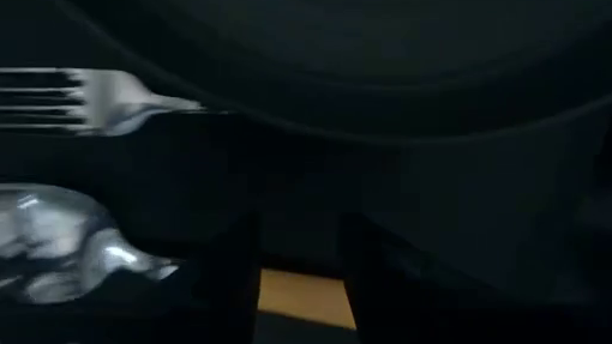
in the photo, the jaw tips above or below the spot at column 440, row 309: above
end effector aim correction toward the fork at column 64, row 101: left: 0.078 m; up: 0.031 m
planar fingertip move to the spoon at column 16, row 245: left: 0.097 m; down: 0.016 m
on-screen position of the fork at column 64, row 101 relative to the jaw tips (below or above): above
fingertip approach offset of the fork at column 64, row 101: 0.029 m
